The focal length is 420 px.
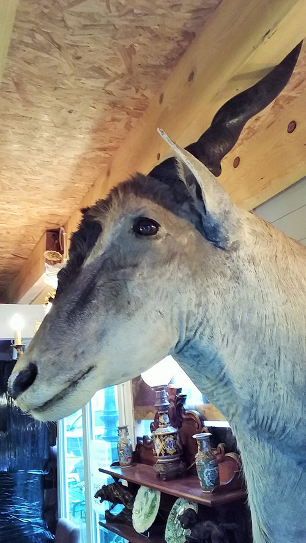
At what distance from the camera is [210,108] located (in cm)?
105

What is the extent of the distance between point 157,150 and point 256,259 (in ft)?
2.47

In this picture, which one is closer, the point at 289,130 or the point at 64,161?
the point at 289,130

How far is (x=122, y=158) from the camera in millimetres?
1610

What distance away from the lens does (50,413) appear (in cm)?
63

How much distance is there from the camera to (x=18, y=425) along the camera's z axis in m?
3.88

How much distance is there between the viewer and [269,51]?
0.87 meters

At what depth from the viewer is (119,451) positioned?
1918 mm

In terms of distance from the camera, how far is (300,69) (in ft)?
3.54

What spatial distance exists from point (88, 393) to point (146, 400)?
1569 millimetres

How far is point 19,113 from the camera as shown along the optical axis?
4.50ft

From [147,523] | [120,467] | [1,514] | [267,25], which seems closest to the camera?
[267,25]

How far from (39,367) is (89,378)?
0.07 m

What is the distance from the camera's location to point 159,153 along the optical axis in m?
1.32

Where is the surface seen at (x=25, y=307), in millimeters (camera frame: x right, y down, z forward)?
(-906, 256, 3004)

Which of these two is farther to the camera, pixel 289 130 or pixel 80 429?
pixel 80 429

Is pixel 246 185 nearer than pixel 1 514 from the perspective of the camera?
Yes

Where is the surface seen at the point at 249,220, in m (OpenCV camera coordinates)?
(0.17, -0.09, 0.74)

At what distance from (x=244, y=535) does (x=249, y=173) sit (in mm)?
1036

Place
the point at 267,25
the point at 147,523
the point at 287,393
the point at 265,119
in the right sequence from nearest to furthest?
the point at 287,393, the point at 267,25, the point at 265,119, the point at 147,523

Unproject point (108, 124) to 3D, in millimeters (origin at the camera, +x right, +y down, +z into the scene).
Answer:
(-156, -510, 1469)

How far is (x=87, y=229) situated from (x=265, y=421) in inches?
16.8

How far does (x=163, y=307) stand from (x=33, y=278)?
2424mm
